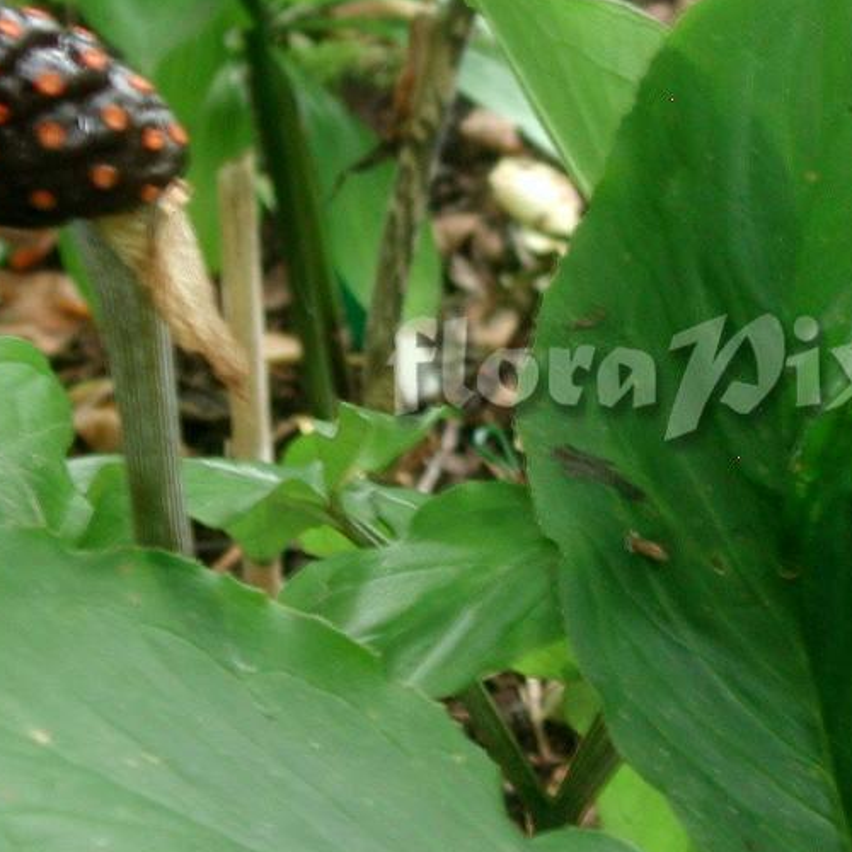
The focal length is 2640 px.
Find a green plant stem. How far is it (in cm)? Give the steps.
Position in the image: (140, 396)
Opposite edges: (87, 222), (176, 549)
Span in pixels = √((176 − 87)² + (549 − 222)²) = 339 px
Physical span ≈ 4.8 cm
Distance from the camera = focal length × physical span ÷ span in pixels = 2640 × 4.8 ÷ 339 = 37.4 cm
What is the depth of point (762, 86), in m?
0.353
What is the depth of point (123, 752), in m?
0.301
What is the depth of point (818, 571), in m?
0.355
